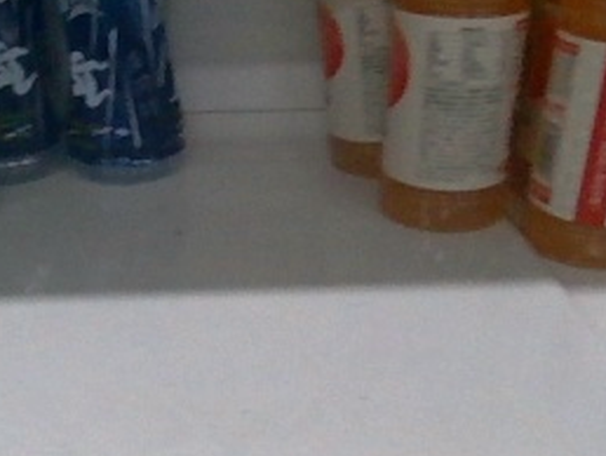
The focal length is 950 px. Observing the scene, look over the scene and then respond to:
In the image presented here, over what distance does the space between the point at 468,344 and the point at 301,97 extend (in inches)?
9.54

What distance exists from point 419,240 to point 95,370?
0.603 feet

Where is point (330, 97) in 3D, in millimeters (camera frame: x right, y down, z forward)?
(13, -70, 532)

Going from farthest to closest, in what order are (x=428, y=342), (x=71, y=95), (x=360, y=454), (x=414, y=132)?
(x=71, y=95) → (x=414, y=132) → (x=428, y=342) → (x=360, y=454)

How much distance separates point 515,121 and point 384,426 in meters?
0.21

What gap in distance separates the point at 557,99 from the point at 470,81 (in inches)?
1.52

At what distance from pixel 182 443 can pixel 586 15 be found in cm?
24.7

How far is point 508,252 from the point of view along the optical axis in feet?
1.51

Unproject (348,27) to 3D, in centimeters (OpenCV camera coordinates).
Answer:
(2.2, -10.1, 50.2)

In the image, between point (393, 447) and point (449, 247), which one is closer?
point (393, 447)

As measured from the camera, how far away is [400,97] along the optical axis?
462 millimetres

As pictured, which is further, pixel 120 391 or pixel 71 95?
pixel 71 95

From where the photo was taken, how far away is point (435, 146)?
0.46m

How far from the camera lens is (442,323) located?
1.319ft

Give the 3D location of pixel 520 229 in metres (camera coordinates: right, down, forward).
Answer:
(0.106, 0.002, 0.482)

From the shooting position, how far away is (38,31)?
0.51m

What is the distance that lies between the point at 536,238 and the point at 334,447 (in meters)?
0.19

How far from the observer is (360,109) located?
52.1 cm

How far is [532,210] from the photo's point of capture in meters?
0.47

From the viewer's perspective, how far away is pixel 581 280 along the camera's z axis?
44.8 centimetres

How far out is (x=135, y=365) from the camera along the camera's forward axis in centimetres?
36.3

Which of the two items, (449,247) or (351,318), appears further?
(449,247)

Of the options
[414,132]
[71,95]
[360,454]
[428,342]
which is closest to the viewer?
[360,454]
